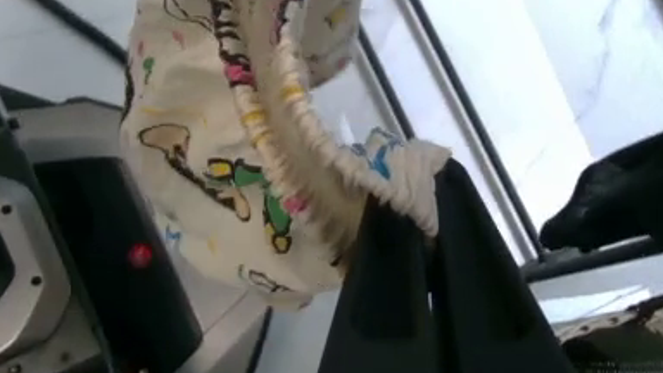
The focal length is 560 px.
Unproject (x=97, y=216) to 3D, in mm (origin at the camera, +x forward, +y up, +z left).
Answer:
(683, -36, 275)

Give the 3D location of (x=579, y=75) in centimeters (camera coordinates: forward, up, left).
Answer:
(116.2, 24.0, -53.4)

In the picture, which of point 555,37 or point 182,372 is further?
point 555,37

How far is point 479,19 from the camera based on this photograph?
1145 mm

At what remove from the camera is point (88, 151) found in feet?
2.320

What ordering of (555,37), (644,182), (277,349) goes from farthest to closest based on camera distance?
(555,37) → (277,349) → (644,182)

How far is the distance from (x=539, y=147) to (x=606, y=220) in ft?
1.546

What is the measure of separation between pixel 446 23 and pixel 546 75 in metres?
0.239

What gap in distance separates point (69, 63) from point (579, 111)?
966mm

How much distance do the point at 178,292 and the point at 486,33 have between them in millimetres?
816

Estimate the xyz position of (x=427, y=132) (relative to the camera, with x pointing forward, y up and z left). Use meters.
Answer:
(1.060, 0.104, -0.186)

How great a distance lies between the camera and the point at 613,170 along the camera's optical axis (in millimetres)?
702

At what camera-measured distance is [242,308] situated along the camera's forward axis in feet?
2.267

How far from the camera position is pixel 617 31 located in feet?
3.988

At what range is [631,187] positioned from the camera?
61.6 centimetres

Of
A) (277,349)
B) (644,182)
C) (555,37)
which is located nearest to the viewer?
(644,182)

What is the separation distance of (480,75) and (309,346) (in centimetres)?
62.1

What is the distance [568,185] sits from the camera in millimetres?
1088

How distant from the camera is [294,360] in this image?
924mm

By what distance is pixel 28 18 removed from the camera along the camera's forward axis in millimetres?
928

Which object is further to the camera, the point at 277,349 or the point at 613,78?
the point at 613,78

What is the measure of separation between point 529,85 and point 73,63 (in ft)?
2.786

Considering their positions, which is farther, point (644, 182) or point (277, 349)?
point (277, 349)
